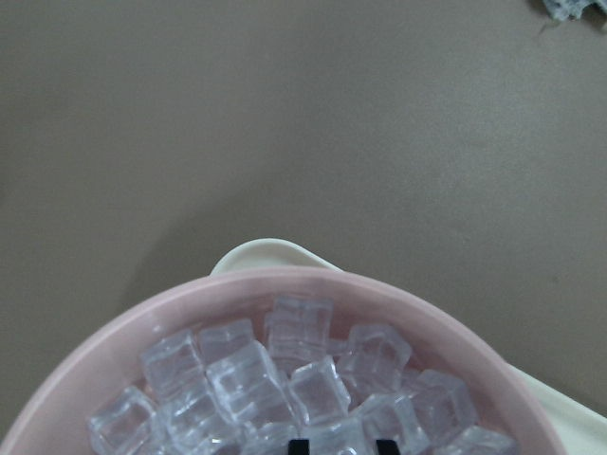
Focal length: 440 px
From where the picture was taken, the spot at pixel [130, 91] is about 10.6 inches away.
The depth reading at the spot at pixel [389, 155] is 10.4 inches.
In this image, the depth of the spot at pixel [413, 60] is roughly 10.8 inches.
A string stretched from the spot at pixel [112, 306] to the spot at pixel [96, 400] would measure 3.2 inches.
